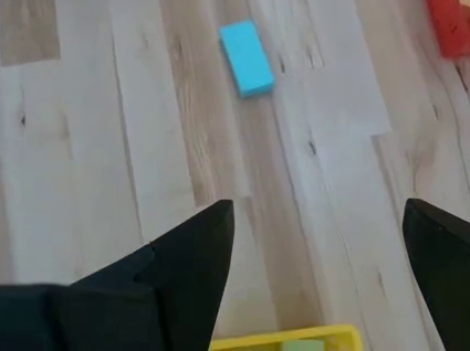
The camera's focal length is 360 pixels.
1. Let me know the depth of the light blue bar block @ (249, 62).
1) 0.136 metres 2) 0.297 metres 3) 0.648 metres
2) 0.297 metres
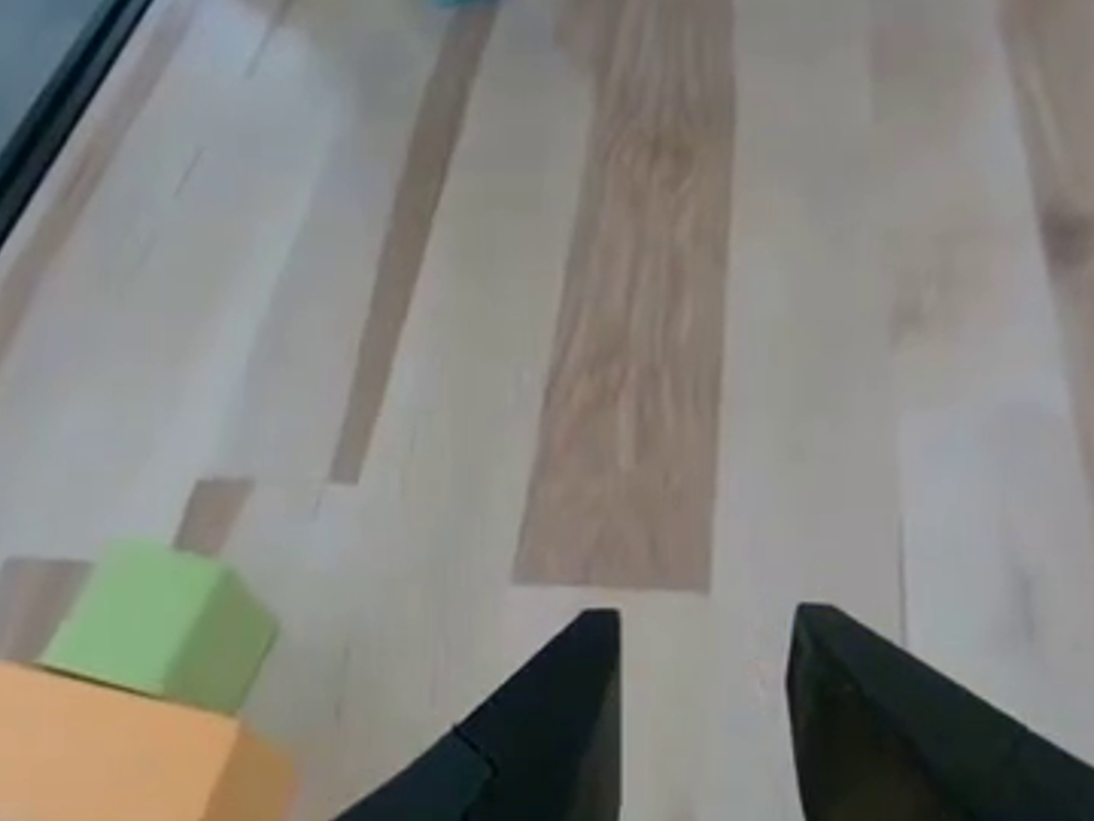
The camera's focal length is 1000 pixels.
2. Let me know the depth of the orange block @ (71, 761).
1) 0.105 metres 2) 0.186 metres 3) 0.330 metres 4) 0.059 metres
2) 0.186 metres
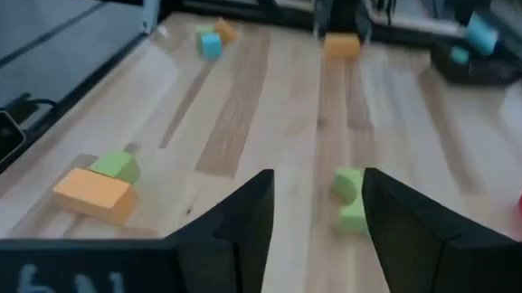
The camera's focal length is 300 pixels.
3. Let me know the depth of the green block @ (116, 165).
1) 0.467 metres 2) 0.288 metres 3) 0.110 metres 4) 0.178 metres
2) 0.288 metres
